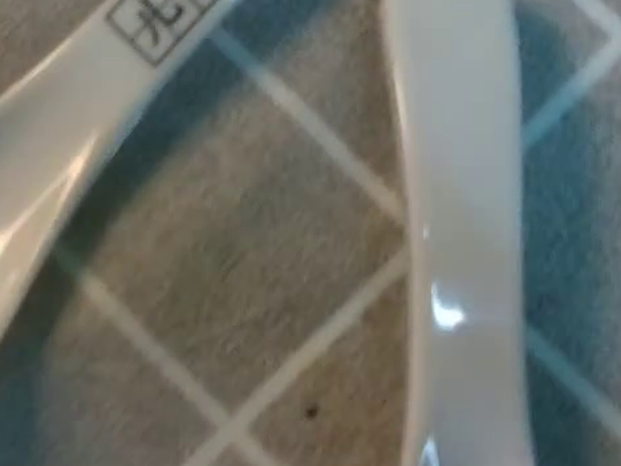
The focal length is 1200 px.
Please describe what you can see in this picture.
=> Two glossy white, handle-like objects appear close up over a grey-brown surface crossed by pale diagonal lines.
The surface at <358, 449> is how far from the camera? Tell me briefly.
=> Roughly 17.2 cm.
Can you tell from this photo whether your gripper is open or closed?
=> No, it can't be made out
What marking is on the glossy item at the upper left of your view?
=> Dark characters in square outlines
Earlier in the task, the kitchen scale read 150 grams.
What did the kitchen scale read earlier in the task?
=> The kitchen scale read 150 grams.
